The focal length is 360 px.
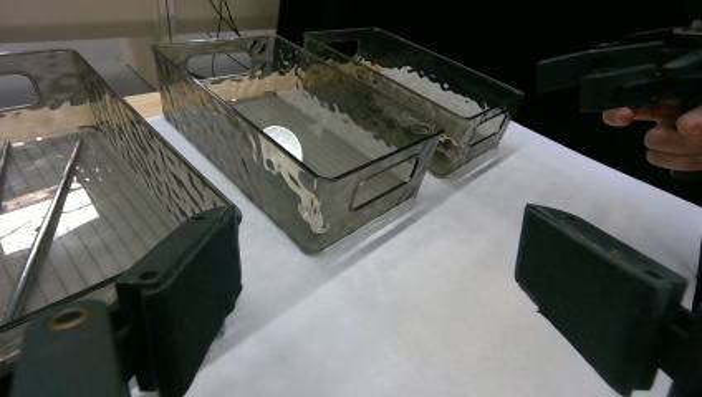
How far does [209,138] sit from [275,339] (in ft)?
0.643

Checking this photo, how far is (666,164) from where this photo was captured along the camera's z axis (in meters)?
0.288

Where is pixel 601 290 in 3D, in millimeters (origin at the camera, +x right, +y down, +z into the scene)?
(48, 18, 69)

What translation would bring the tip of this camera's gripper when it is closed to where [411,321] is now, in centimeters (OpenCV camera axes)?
(3.3, 7.9, 13.9)

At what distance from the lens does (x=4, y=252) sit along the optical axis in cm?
23.2

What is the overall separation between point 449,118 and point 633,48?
151mm

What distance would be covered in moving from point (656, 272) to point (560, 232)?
0.061ft

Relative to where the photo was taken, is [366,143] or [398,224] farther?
[366,143]

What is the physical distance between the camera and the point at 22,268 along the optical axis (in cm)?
22.5

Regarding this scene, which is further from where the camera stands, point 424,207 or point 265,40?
point 265,40

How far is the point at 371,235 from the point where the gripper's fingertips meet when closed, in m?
0.199

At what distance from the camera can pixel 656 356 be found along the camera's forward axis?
0.205 ft

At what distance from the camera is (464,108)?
50.9cm

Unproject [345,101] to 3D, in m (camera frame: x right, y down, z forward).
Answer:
(-0.007, -0.108, 0.401)

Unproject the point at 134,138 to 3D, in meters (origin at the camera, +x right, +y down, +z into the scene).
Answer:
(-0.164, -0.046, 0.271)

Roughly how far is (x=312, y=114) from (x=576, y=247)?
0.402 metres

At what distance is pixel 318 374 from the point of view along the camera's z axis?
21.1cm

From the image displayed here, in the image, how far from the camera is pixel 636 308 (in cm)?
6.2

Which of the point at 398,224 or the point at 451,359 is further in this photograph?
the point at 398,224

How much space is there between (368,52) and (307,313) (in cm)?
46.9

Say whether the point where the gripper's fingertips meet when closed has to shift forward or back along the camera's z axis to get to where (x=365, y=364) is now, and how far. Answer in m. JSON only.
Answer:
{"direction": "forward", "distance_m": 0.108}

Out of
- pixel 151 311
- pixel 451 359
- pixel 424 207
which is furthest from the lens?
pixel 424 207

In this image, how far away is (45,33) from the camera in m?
1.020

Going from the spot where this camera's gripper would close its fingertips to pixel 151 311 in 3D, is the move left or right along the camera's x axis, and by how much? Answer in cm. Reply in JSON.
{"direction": "left", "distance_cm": 4.6}

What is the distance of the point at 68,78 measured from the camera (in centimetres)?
31.3

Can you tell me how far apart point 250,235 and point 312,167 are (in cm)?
10.9

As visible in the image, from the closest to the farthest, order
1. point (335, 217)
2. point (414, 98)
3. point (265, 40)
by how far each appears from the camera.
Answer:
point (335, 217) < point (414, 98) < point (265, 40)
